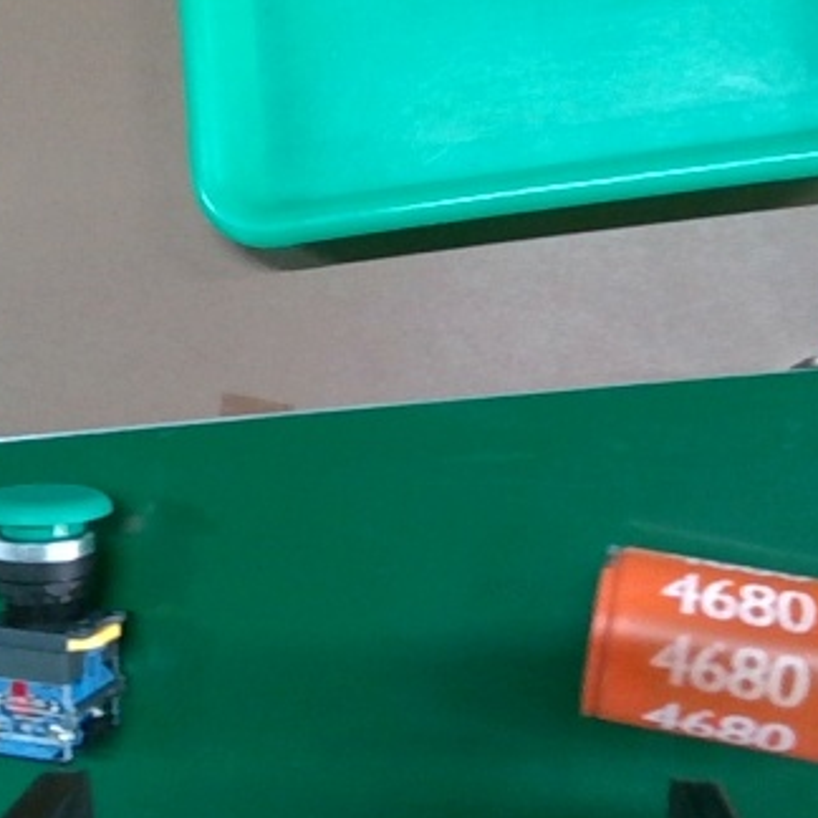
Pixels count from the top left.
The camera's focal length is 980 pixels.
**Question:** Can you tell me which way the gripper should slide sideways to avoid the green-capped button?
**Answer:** right

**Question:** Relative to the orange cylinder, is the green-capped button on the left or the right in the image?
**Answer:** left

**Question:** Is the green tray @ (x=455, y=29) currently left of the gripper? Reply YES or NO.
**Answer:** NO

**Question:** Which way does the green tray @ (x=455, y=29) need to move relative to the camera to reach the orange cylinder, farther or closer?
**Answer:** closer

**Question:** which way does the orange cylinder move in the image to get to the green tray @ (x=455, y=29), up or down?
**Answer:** up

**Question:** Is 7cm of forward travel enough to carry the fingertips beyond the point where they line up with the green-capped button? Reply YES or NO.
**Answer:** NO

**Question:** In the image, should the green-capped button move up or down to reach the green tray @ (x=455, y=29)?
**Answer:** up

